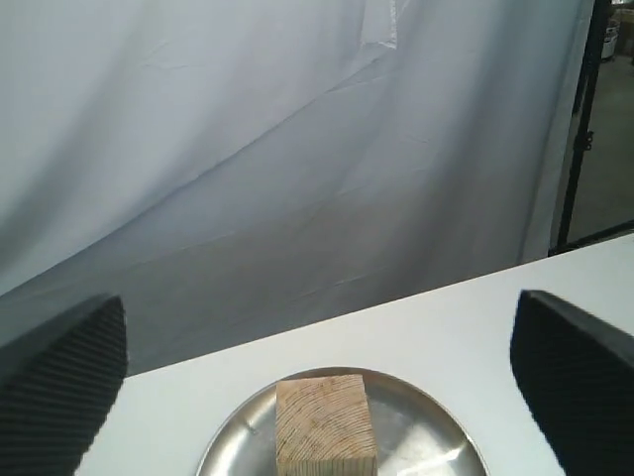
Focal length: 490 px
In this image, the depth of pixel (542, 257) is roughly 147 centimetres.
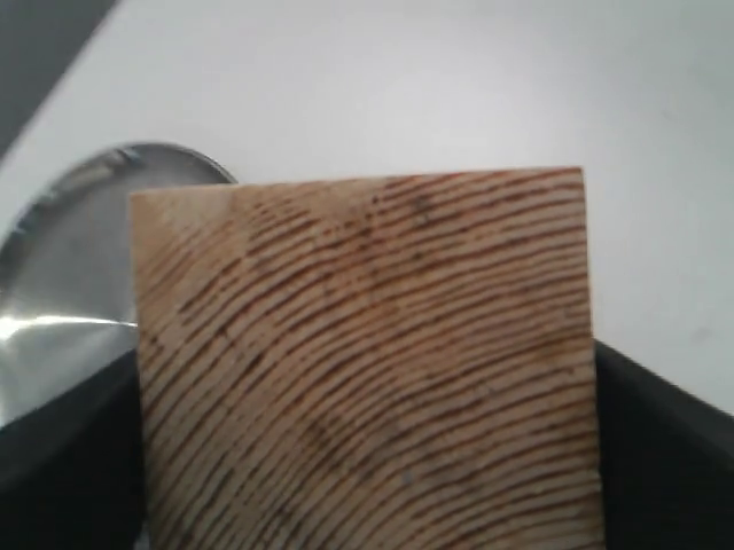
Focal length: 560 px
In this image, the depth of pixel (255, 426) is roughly 9 centimetres.
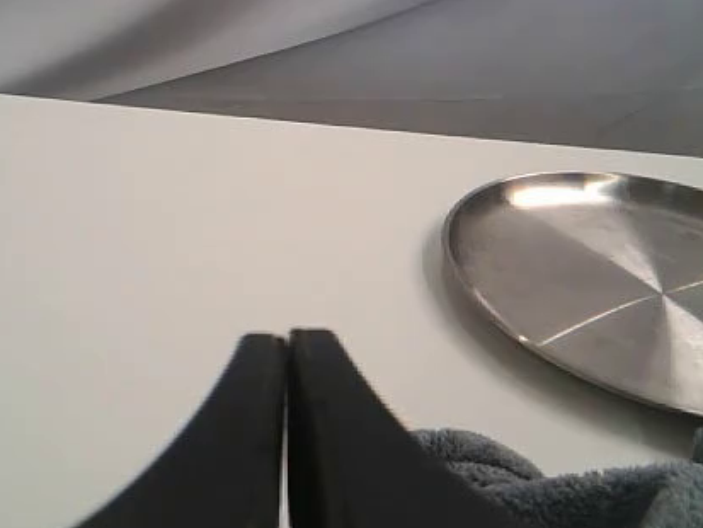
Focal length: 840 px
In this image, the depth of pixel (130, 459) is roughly 35 centimetres.
